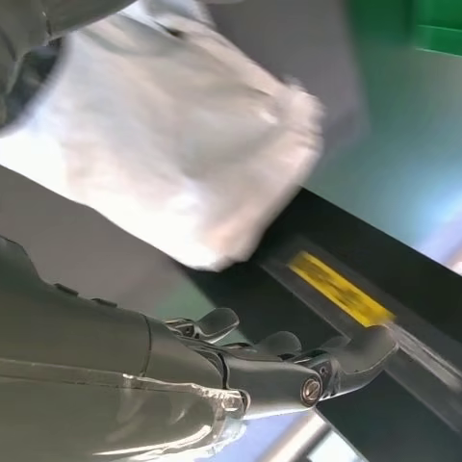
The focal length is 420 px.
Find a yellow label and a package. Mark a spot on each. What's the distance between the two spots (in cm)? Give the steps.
Yellow label: at (306, 265), depth ≈ 35.0 cm
Package: at (164, 134), depth ≈ 26.1 cm
Offset across the image ≈ 13.0 cm
Depth offset = 35.0 - 26.1 = 8.9 cm
Distance = √(offset across the image² + depth offset²) = √(13.0² + 8.9²) = 15.8 cm
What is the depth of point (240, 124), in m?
0.280
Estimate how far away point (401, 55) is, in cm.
54.8
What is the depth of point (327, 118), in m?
0.467
